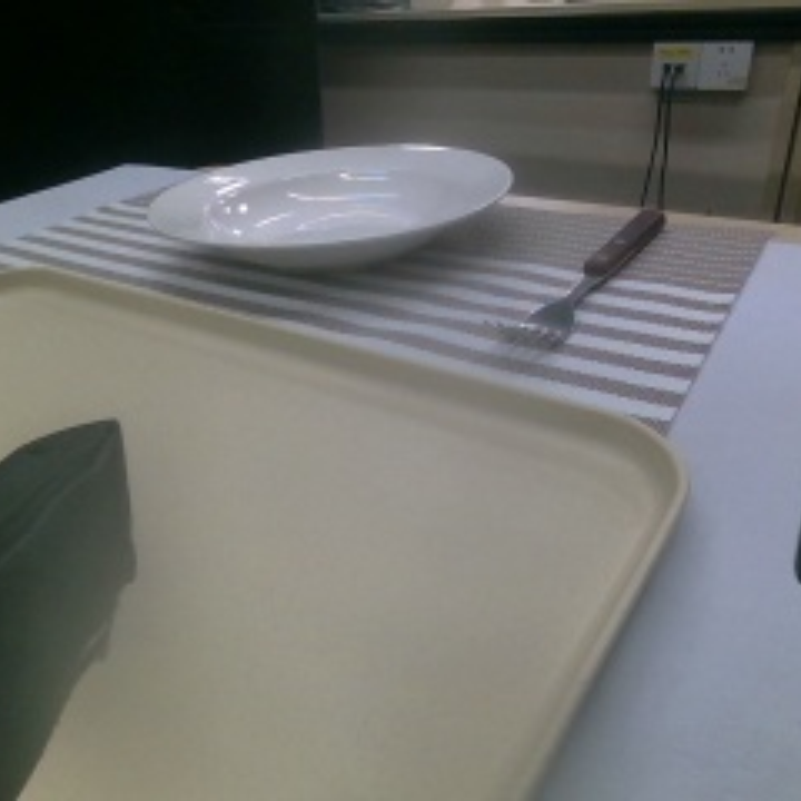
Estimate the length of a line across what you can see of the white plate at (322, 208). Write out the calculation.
Real size ~ 18.9 cm
Opposite edges: (155, 226), (504, 191)
Size in the image = sqrt((504 - 155)**2 + (226 - 191)**2) = 351 px
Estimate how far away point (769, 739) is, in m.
0.150
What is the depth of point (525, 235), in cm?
43.4
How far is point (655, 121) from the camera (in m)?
1.412
